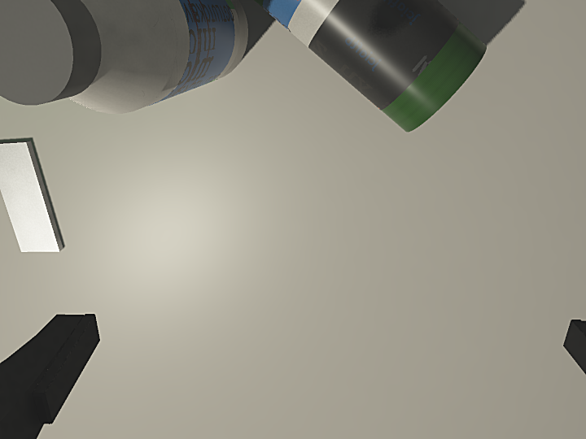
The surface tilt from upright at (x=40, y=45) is 90°.
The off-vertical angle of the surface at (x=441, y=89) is 89°.
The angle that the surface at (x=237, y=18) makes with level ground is 90°.
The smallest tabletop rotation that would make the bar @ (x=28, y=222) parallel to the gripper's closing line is 84°.
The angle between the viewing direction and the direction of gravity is 25°.
